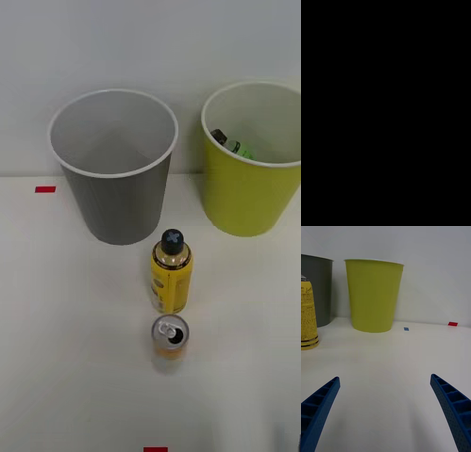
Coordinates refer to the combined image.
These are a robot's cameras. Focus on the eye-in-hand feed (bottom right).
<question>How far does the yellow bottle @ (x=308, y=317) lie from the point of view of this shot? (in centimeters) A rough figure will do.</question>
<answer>It's roughly 33 centimeters from the lens.</answer>
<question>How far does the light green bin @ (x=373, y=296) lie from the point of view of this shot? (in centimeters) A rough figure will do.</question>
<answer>It's roughly 44 centimeters from the lens.</answer>
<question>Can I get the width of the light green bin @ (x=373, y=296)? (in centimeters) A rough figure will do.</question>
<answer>17 centimeters wide.</answer>
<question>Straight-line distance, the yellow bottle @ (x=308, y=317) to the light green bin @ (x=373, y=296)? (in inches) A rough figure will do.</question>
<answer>I'd say 8 inches.</answer>
